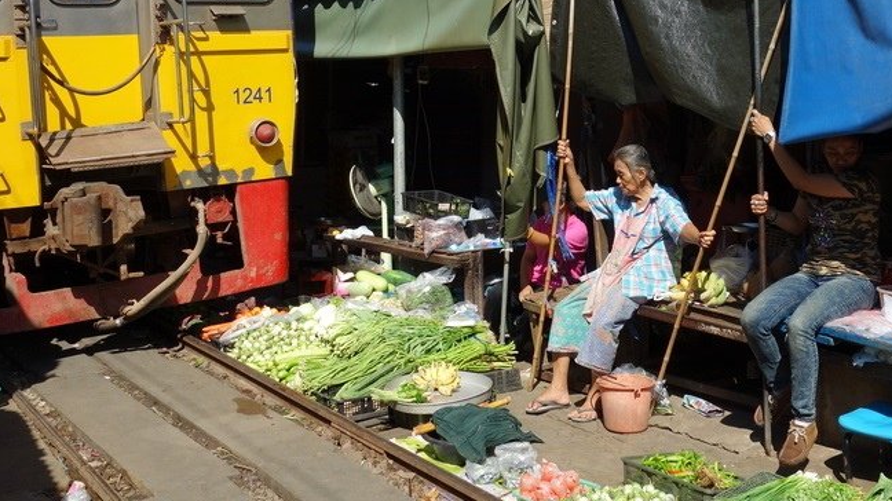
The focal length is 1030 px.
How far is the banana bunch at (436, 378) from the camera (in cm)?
591.8
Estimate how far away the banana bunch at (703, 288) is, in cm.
583.2
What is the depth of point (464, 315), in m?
7.12
